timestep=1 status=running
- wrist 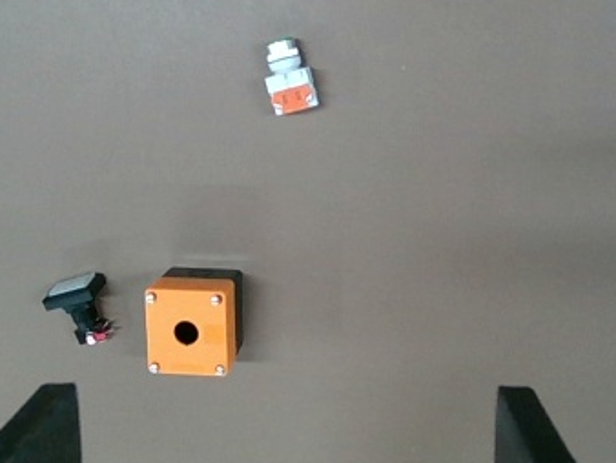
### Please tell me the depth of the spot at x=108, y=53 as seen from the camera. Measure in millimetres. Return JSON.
{"answer_mm": 634}

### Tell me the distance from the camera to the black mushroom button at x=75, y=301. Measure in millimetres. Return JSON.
{"answer_mm": 667}

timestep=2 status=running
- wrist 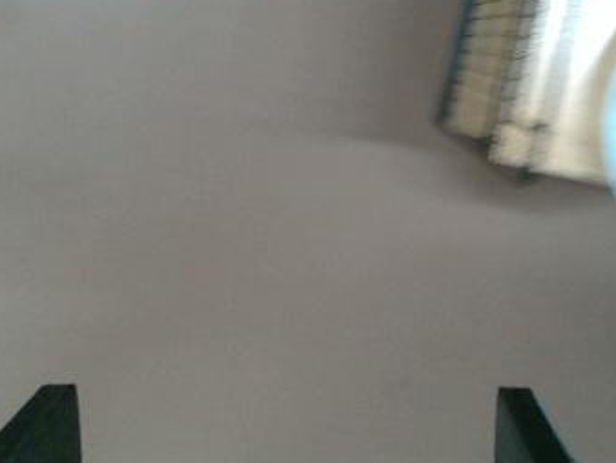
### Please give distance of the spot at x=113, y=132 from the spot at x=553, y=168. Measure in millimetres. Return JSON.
{"answer_mm": 366}

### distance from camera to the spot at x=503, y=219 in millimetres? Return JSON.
{"answer_mm": 627}

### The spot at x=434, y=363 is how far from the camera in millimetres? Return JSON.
{"answer_mm": 667}

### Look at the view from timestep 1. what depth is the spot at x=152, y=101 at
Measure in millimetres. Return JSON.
{"answer_mm": 640}

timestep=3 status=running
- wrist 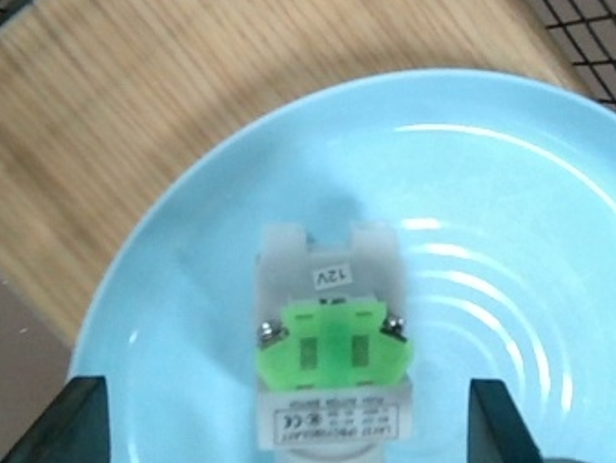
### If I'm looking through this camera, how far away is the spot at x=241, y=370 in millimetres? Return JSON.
{"answer_mm": 189}

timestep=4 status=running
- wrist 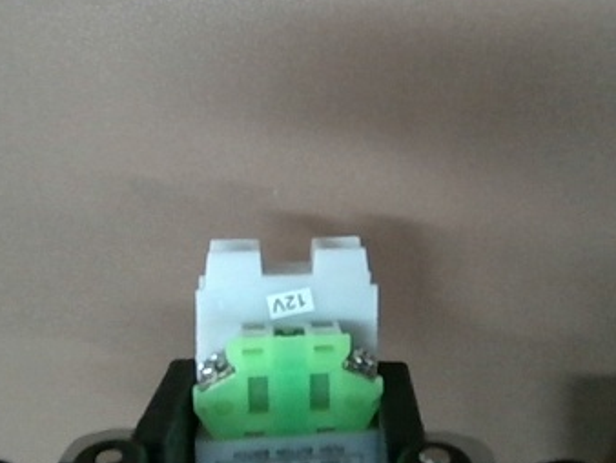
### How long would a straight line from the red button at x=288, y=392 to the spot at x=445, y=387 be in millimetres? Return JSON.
{"answer_mm": 69}

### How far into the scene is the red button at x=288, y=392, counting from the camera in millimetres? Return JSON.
{"answer_mm": 143}

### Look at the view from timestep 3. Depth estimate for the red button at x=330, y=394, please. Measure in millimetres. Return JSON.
{"answer_mm": 171}

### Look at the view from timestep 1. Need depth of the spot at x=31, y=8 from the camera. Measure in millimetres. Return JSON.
{"answer_mm": 632}

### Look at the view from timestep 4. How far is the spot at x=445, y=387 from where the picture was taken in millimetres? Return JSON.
{"answer_mm": 198}

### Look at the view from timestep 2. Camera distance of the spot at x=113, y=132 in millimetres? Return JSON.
{"answer_mm": 610}

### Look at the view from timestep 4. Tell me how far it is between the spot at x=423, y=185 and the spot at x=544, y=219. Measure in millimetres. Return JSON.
{"answer_mm": 32}

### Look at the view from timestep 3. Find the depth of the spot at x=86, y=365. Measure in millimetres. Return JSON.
{"answer_mm": 172}

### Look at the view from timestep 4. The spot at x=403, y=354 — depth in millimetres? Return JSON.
{"answer_mm": 197}

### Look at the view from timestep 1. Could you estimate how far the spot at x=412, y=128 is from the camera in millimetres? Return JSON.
{"answer_mm": 616}

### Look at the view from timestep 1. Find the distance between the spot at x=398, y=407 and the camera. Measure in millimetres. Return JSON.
{"answer_mm": 686}

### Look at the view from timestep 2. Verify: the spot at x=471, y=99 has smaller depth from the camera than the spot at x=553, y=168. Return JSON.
{"answer": false}

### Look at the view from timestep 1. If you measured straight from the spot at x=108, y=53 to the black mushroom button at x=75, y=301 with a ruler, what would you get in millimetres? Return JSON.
{"answer_mm": 230}

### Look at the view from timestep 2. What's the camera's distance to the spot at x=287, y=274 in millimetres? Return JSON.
{"answer_mm": 644}

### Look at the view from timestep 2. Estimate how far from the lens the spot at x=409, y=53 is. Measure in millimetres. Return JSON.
{"answer_mm": 587}

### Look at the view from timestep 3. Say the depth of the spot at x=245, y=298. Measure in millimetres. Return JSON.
{"answer_mm": 184}

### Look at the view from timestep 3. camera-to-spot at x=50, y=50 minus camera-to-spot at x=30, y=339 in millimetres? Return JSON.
{"answer_mm": -179}

